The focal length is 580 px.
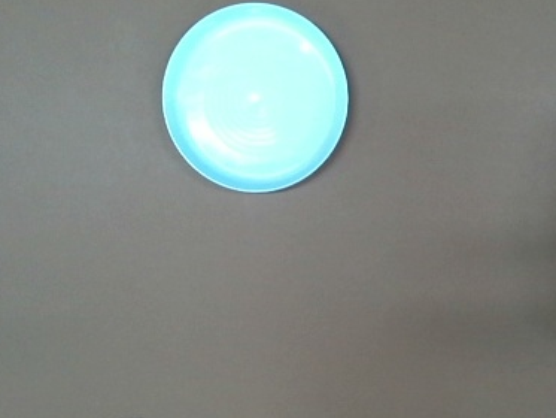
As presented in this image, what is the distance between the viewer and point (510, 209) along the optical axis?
0.577m

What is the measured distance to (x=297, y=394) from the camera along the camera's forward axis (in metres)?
0.616

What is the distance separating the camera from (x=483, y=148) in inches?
22.75

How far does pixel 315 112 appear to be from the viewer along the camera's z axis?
0.593m

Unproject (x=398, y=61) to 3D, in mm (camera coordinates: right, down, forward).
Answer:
(123, -149, 585)

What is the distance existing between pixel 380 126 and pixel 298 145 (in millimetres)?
86

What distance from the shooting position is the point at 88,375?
0.644 metres

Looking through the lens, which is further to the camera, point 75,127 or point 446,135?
point 75,127

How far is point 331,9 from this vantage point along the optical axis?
1.938 feet

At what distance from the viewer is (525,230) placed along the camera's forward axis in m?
0.576

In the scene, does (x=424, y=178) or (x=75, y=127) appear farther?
(x=75, y=127)

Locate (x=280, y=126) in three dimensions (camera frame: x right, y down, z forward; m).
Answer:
(0.005, -0.084, 0.599)

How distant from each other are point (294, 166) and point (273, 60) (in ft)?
0.356

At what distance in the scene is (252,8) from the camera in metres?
0.586

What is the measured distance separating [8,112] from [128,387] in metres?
0.314

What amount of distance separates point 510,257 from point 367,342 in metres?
0.176

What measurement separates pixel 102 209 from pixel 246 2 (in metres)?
0.261

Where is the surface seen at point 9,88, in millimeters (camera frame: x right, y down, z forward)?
(-273, -123, 637)

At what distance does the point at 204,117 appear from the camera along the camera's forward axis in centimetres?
60.8

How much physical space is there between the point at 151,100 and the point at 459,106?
31.7 cm

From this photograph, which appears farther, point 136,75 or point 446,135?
point 136,75
